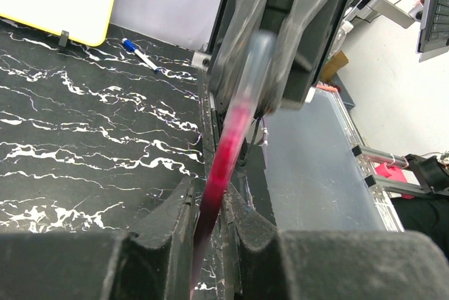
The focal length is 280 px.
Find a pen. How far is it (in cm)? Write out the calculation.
Pixel: (129, 45)
Edge pixels: (122, 39), (156, 71)
Apparent span = √((156 - 122)² + (71 - 39)²) = 47 px
Actual span ≈ 10.8 cm
Depth = focal length · actual span / apparent span = 280 · 10.8 / 47 = 64.3 cm
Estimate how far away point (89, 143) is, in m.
0.47
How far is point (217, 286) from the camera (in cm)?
44.1
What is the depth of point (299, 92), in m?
0.16
